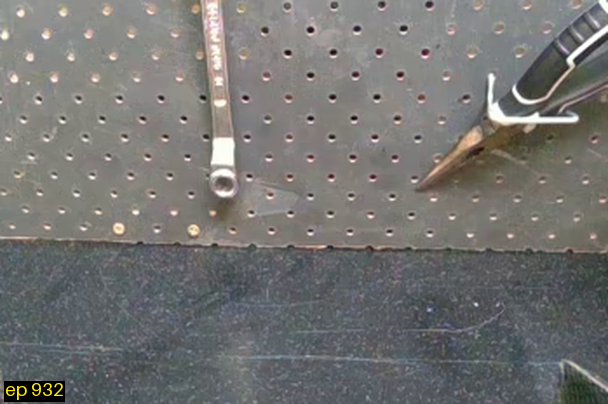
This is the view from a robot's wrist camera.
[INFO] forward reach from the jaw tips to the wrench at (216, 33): 0.25 meters.
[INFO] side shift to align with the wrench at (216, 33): 0.05 meters left.
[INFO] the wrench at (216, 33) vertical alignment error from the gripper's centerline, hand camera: 0.01 meters up.
